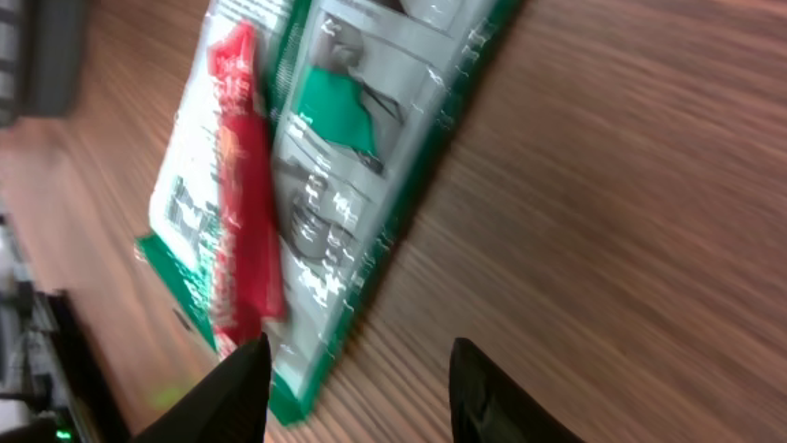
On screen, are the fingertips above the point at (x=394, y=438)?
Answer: Yes.
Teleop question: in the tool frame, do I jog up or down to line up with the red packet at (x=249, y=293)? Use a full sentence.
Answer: In the tool frame, pointing straight at the red packet at (x=249, y=293) requires the gripper to move down.
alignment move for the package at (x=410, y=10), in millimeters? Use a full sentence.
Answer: The planar move that aligns the end effector with the package at (x=410, y=10) is 15mm right and 67mm up.
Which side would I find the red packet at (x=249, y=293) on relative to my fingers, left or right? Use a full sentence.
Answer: The red packet at (x=249, y=293) is positioned to the gripper's left.
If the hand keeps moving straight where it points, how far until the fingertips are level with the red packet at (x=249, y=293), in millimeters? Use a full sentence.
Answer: Along where the gripper points, the separation between its tips and the red packet at (x=249, y=293) is 70mm.
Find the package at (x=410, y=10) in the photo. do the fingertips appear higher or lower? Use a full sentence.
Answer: The fingertips are lower in the photo.
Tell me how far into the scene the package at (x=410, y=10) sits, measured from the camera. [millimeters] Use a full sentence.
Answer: The package at (x=410, y=10) lies at roughly 129mm from the camera.
